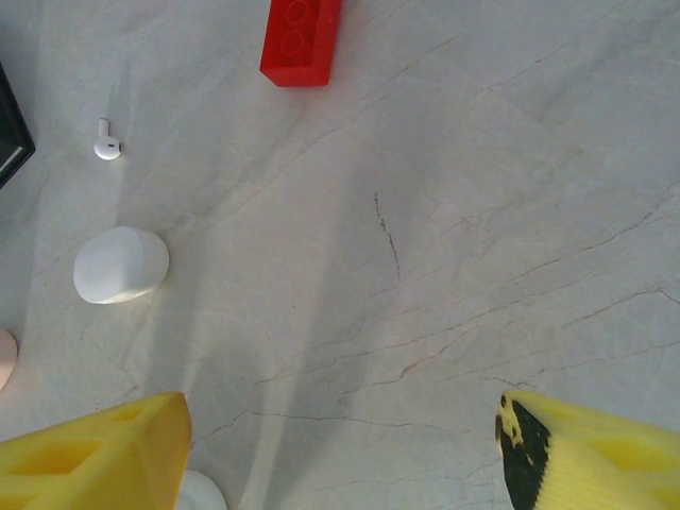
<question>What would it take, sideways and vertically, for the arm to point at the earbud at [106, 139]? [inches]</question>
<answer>left: 6.1, then up: 0.8</answer>
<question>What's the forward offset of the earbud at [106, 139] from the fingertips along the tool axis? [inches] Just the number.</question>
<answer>8.5</answer>
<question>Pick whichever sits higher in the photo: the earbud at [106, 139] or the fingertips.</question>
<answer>the earbud at [106, 139]</answer>
